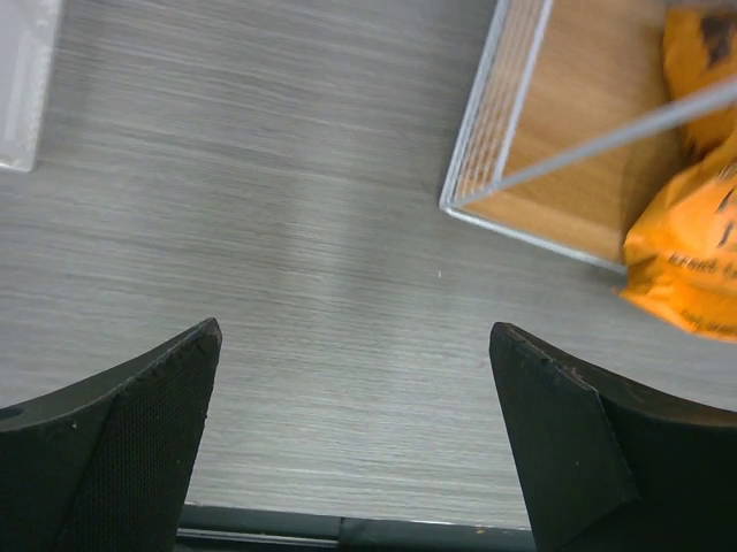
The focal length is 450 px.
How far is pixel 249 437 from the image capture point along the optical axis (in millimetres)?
292

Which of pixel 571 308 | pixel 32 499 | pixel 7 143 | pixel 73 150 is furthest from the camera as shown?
pixel 571 308

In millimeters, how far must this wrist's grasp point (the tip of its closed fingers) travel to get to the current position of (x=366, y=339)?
155

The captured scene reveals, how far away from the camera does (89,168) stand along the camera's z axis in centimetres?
27.2

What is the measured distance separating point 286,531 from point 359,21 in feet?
1.135

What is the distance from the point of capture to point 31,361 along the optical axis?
0.885 feet

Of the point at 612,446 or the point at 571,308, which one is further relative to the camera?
the point at 571,308

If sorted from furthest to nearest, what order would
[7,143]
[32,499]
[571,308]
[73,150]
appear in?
[571,308]
[73,150]
[7,143]
[32,499]

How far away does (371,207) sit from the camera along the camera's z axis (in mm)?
300

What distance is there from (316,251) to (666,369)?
27.9 centimetres

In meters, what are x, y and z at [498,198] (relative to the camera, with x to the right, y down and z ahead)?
(0.086, -0.054, 0.302)

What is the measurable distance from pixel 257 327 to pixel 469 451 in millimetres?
171

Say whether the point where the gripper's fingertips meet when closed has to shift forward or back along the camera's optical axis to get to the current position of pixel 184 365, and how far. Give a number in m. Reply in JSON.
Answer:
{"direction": "back", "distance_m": 0.032}

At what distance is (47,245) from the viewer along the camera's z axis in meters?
0.269

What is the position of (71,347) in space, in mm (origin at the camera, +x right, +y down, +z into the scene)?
(-182, 42, 273)

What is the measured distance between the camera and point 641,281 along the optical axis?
292 mm

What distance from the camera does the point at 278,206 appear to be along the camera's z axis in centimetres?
29.0

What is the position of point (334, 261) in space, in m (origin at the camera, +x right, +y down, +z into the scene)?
(-0.023, -0.011, 0.297)

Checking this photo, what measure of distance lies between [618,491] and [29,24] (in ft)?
1.083

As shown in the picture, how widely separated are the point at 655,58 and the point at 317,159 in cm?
25.3

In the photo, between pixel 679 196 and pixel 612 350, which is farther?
pixel 612 350

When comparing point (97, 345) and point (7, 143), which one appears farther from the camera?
point (97, 345)

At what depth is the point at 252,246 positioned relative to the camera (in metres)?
0.288

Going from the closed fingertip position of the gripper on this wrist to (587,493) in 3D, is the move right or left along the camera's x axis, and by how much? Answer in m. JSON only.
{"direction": "right", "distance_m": 0.047}

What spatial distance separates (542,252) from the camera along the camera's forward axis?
32.1 cm

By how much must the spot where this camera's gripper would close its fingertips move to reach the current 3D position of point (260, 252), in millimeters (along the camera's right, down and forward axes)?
(-66, -35, 140)

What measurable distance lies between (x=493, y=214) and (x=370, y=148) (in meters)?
0.093
